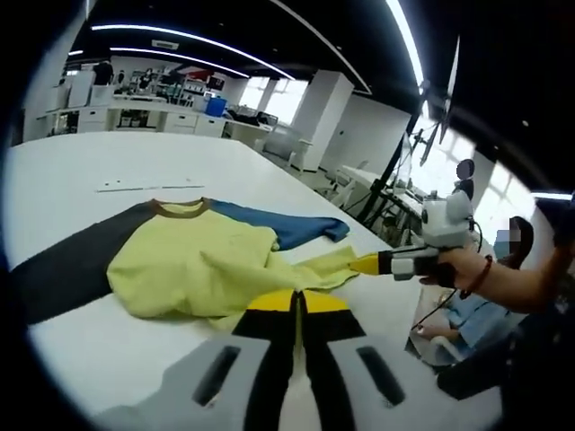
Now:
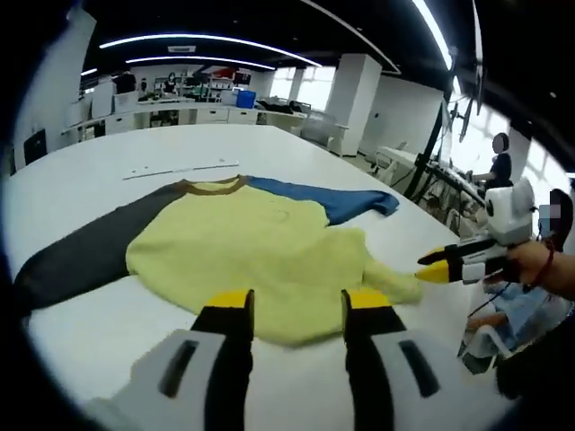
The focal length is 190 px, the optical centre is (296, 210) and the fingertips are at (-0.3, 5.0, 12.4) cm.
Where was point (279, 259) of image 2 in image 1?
[235, 281]
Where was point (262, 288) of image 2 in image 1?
[222, 308]
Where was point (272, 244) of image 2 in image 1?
[230, 268]
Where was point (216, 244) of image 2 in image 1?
[183, 267]
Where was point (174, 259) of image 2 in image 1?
[147, 279]
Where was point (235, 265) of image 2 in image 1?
[199, 286]
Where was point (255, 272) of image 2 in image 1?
[215, 292]
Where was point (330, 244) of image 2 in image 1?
[280, 269]
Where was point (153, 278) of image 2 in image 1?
[129, 297]
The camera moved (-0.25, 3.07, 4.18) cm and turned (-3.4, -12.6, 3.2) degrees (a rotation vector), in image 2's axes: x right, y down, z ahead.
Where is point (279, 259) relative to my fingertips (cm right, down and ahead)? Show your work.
In image 1: (235, 281)
Lens distortion: too large to triangulate
Depth ≈ 22.1 cm
Right of the camera ≈ -2.0 cm
Down from the camera ≈ 5.9 cm
Offset = (right, down, depth) − fingertips = (-2.0, 5.9, 22.1) − (-0.3, 5.0, 12.4) = (-1.7, 0.9, 9.7) cm
Between the fingers? no
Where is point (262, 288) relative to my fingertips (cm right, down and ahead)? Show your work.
In image 1: (222, 308)
Lens distortion: too large to triangulate
Depth ≈ 18.2 cm
Right of the camera ≈ -3.5 cm
Down from the camera ≈ 8.1 cm
Offset = (right, down, depth) − fingertips = (-3.5, 8.1, 18.2) − (-0.3, 5.0, 12.4) = (-3.2, 3.1, 5.8) cm
Between the fingers? no
